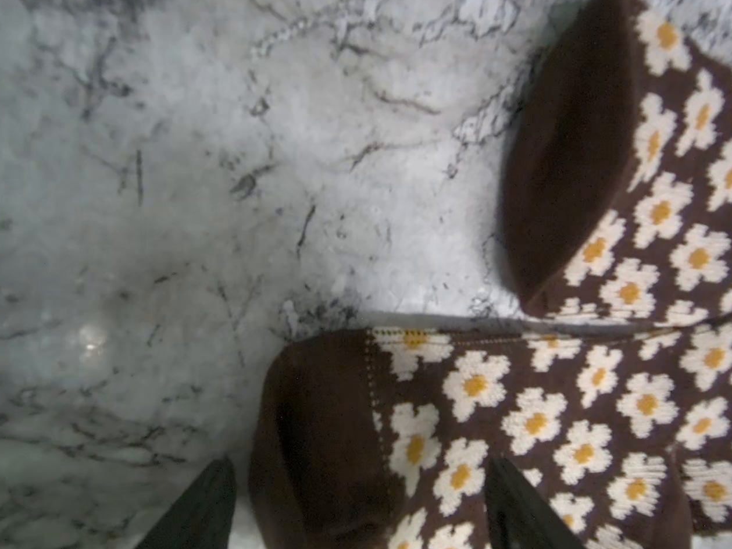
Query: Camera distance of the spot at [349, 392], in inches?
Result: The camera is 3.7 inches from the spot at [349, 392].
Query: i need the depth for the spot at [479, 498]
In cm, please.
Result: It's 11.7 centimeters away.
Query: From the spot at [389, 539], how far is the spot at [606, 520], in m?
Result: Around 0.083 meters.
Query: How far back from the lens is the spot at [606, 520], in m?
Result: The camera is 0.136 meters from the spot at [606, 520].
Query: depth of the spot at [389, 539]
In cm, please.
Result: Around 10.1 centimeters.
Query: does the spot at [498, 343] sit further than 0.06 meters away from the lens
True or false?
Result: True.
